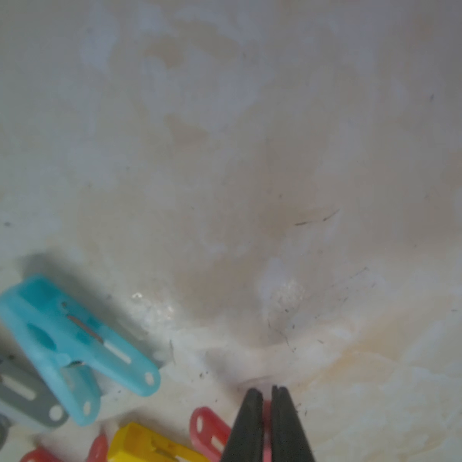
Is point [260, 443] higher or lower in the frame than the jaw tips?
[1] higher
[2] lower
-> 2
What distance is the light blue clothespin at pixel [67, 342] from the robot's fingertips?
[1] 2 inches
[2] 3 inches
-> 2
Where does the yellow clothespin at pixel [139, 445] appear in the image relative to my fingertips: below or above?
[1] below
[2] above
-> 1
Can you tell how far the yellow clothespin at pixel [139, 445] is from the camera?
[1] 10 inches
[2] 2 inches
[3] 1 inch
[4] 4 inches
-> 4
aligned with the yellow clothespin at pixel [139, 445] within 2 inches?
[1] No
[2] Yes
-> 1
